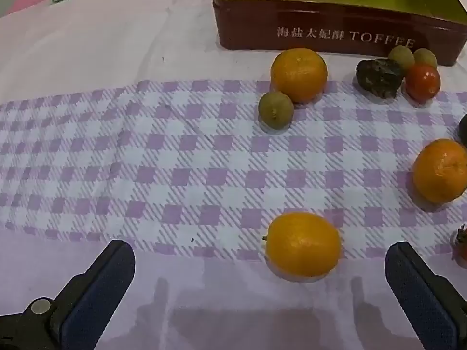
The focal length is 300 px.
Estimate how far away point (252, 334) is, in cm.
14.4
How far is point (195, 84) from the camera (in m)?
0.23
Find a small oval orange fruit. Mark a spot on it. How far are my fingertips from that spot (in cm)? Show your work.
Where the fingertips would meet: at (257, 233), depth ≈ 13.1 cm
Small oval orange fruit: at (301, 241), depth ≈ 14.2 cm
Forward = object depth - fingertip depth = 14.2 - 13.1 = 1.1 cm
Right of the fingertips ≈ 2.2 cm
Down from the fingertips ≈ 0.8 cm
Straight-line distance = √(forward² + right² + down²) = √(1.1² + 2.2² + 0.8²) = 2.6 cm
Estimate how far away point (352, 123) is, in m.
0.21
